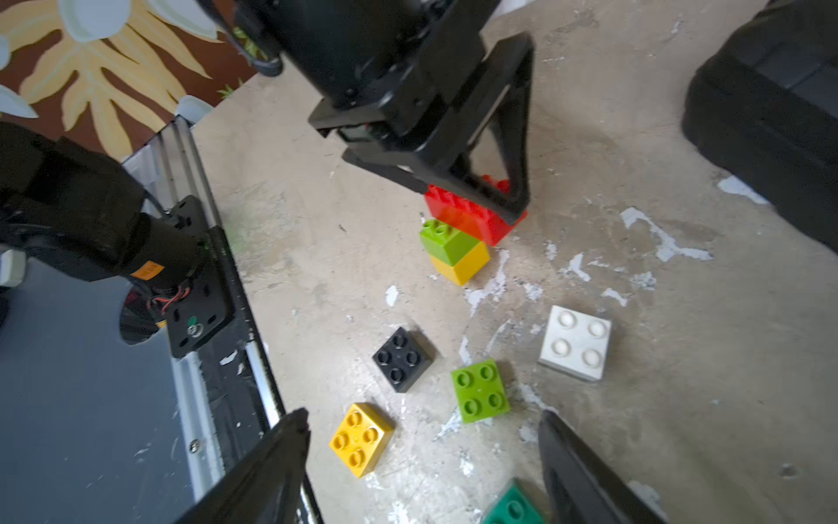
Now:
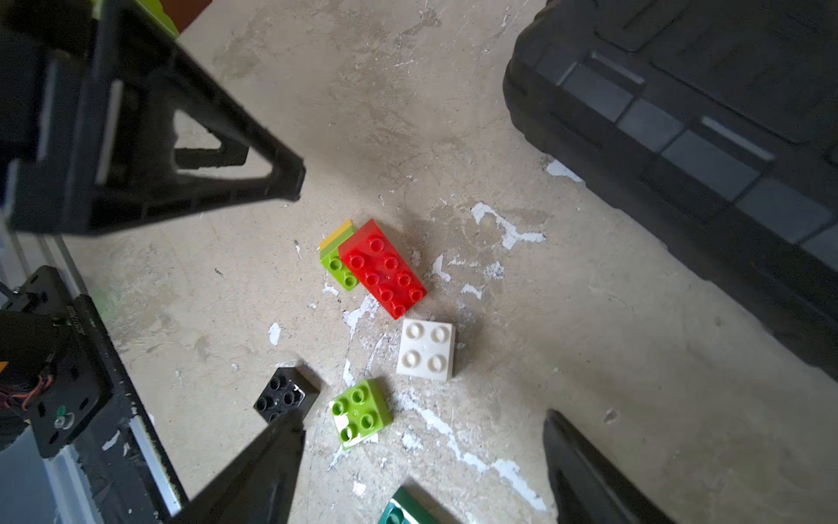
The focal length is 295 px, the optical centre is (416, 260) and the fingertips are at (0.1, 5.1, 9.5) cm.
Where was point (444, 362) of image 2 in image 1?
[600, 359]
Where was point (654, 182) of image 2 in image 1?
out of view
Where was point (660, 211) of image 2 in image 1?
out of view
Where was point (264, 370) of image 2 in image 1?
[378, 327]
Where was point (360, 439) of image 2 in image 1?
[478, 417]
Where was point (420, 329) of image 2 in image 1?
[573, 319]
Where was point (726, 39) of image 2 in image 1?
out of view
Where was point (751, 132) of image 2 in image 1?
out of view
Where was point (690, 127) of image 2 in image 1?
out of view
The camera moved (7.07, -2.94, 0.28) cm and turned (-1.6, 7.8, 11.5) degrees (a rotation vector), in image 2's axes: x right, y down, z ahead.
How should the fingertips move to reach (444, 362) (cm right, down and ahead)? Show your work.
Same point in image 1: (600, 359)
Lens distortion: small
With the camera's turn undone = (600, 359) rotated by (1.6, -7.8, -11.5) degrees = (561, 311)
Parallax in x = 561 - 444 = 117 px
Pixels from centre = 561 - 416 = 145 px
Depth = (focal length · move right - pixels from centre · move ahead) / parallax = (295 · 7.07 - 145 · 0.28) / 117 = (2085.65 - 40.6) / 117 = 2045.05 / 117 = 17.5 cm
Right of the camera ≈ 1.7 cm
Down from the camera ≈ 5.6 cm
Offset = (right, down, depth) - fingertips = (1.7, 5.6, 17.5) - (0.1, 5.1, 9.5) = (1.6, 0.5, 8.0) cm
Would closing now pinch that exact spot? no
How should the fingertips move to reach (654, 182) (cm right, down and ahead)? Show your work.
Same point in image 1: out of view, so can't triangulate
Estimated depth ≈ 16.5 cm
Right of the camera ≈ 13.3 cm
Down from the camera ≈ -4.1 cm
Offset = (right, down, depth) - fingertips = (13.3, -4.1, 16.5) - (0.1, 5.1, 9.5) = (13.2, -9.2, 7.0) cm
Would closing now pinch that exact spot? no
